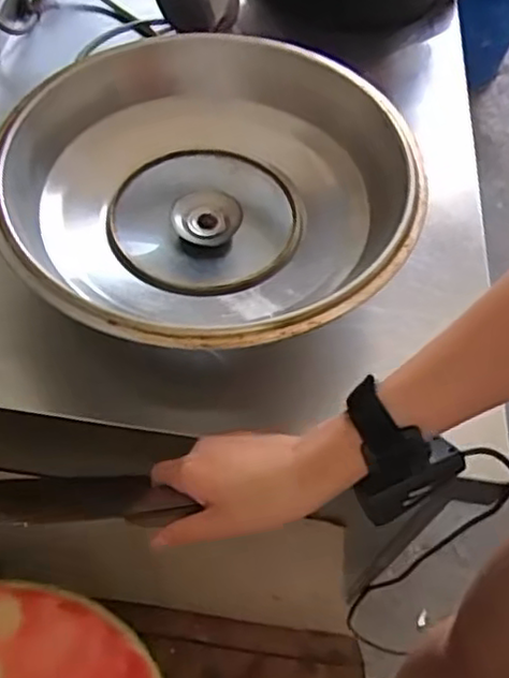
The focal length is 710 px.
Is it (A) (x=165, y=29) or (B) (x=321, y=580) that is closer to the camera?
(B) (x=321, y=580)

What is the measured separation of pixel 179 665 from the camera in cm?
55.0

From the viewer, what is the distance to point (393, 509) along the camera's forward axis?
47.3cm

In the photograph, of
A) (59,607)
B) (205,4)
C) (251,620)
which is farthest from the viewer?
(205,4)

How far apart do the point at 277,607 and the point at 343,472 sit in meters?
0.222

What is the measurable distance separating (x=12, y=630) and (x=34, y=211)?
323 mm

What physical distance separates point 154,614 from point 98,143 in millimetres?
418

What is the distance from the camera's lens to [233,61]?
675 millimetres

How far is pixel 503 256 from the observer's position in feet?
5.890

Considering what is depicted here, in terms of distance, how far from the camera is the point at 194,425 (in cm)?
63.4

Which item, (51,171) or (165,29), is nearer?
(51,171)

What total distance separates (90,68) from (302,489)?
0.430 m

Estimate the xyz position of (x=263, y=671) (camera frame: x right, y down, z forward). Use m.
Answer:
(0.006, 0.258, 0.560)

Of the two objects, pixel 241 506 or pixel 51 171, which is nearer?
pixel 241 506

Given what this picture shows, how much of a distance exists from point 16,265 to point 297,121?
12.40 inches

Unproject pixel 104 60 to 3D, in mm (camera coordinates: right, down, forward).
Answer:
(-139, -258, 643)

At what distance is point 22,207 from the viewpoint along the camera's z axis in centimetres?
55.4

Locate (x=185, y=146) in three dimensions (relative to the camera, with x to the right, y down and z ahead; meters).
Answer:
(-0.068, -0.186, 0.679)

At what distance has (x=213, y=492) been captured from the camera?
1.493 ft

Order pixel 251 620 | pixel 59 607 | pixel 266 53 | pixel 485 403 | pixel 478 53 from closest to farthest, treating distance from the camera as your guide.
pixel 485 403 < pixel 59 607 < pixel 251 620 < pixel 266 53 < pixel 478 53

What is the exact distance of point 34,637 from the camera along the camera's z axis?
20.24 inches

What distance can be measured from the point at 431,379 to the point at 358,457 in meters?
0.063

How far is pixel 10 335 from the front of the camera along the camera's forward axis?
597 millimetres
